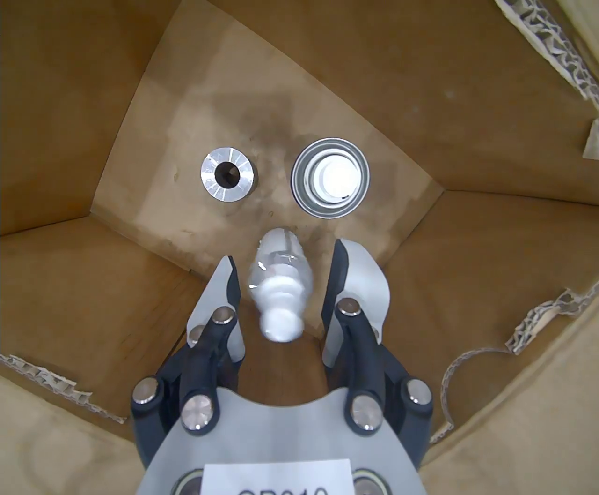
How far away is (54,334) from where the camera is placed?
0.409 feet

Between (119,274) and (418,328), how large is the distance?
24.6cm

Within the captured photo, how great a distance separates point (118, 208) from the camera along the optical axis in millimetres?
220

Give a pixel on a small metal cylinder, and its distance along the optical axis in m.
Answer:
[227, 174], 0.184 m

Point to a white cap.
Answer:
(331,177)

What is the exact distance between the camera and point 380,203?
0.746ft

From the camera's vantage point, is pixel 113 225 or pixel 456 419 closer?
pixel 456 419

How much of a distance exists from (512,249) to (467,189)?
0.259 feet

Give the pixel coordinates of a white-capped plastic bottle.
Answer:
(281,290)

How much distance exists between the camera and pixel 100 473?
0.320 ft

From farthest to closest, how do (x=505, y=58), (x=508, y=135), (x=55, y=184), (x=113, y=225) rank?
(x=113, y=225), (x=55, y=184), (x=508, y=135), (x=505, y=58)

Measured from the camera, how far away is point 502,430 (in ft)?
0.337

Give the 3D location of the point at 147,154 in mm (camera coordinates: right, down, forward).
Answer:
(-136, -87, 206)

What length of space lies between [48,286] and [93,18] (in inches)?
6.82

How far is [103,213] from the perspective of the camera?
221 millimetres

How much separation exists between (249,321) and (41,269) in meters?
0.169

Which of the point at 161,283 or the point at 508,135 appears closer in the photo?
the point at 508,135

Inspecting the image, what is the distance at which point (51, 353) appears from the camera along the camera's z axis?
0.116 m

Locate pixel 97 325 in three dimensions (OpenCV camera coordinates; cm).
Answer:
(-12.9, 5.1, 14.5)

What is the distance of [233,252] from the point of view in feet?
0.786
